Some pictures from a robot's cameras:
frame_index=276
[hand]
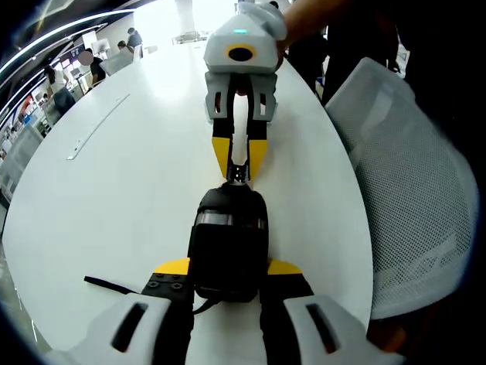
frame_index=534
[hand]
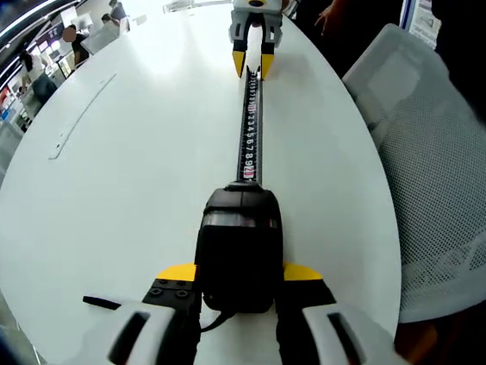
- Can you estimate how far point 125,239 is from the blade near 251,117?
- About 21.6 centimeters, straight-line.
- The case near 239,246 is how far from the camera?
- Roughly 8.3 centimeters.
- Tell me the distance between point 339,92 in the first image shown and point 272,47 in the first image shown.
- Around 29.5 centimeters.
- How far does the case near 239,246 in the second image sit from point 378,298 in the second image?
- My estimate is 17.5 centimeters.
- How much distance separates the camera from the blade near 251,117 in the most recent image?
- It's roughly 23.6 centimeters from the lens.
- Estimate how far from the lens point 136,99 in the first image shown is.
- Estimated at 35.4 centimeters.
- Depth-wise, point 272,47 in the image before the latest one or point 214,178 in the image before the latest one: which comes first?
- I'd say point 272,47 in the image before the latest one.
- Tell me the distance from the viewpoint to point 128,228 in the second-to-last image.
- Its depth is about 15.7 centimeters.
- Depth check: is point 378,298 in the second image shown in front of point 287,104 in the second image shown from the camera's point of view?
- yes
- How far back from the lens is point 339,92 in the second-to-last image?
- Somewhere near 30.5 centimeters.
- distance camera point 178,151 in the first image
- It's about 23.1 centimeters away.
